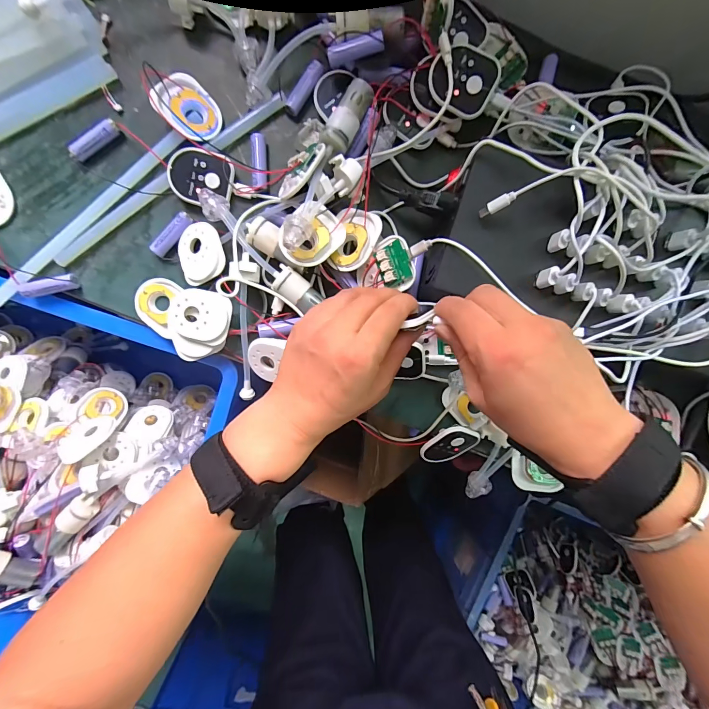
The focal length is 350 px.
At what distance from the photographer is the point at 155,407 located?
17.67 inches

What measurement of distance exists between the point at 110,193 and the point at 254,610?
111.7cm

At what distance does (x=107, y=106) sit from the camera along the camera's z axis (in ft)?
1.101

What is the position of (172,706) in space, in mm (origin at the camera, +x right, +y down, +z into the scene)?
(-435, 841, 844)

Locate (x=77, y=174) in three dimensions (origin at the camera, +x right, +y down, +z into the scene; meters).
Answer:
(-0.270, -0.175, 0.343)

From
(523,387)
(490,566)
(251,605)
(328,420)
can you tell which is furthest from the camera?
(251,605)

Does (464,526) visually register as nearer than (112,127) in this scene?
No

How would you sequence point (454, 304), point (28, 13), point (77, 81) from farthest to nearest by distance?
1. point (77, 81)
2. point (28, 13)
3. point (454, 304)

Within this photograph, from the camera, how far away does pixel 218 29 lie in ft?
1.130

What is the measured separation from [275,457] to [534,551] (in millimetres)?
765

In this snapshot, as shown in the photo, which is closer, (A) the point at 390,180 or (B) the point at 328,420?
(B) the point at 328,420

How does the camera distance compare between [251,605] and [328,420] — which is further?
[251,605]

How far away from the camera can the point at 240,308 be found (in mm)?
336

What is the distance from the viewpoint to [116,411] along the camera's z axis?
0.433 meters

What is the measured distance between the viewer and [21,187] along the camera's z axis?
1.120ft

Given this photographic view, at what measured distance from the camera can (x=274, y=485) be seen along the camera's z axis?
23.0 cm

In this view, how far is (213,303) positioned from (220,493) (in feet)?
0.615

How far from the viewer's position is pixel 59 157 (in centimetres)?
34.2

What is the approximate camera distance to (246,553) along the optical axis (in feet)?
3.668

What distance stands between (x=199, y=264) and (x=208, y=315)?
4.9 centimetres

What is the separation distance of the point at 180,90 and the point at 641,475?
1.469 feet

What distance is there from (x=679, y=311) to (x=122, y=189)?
1.562 feet

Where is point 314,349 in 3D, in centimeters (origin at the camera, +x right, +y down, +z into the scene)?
(-2.5, -0.3, 21.8)
